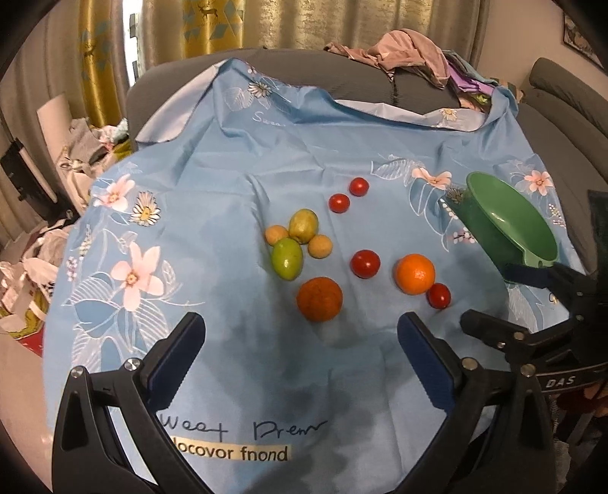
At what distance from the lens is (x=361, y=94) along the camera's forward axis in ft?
1.732

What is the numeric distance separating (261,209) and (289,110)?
34.6 cm

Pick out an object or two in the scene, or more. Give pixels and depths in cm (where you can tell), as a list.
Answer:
- blue flowered cloth [213, 182]: 30.4 cm
- green bowl [509, 220]
- grey sofa [304, 68]: 46.9 cm

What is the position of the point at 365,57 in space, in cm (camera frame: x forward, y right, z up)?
(51.6, 18.3, 58.4)

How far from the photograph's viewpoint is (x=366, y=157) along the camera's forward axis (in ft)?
1.370

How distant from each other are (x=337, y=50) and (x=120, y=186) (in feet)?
2.187

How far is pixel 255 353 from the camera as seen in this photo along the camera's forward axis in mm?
185

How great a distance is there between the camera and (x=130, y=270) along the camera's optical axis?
0.733 ft

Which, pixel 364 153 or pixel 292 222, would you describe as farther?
pixel 364 153

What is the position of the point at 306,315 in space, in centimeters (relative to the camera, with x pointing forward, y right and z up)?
(20.1, 0.1, -5.9)

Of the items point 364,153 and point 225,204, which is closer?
point 225,204

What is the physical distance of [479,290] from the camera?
21.6cm

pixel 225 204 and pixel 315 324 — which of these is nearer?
pixel 315 324

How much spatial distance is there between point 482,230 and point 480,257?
35mm

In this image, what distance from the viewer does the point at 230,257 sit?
241 mm

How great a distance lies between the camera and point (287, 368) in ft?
0.522

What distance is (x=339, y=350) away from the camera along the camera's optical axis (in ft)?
0.627

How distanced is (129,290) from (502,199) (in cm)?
60.1
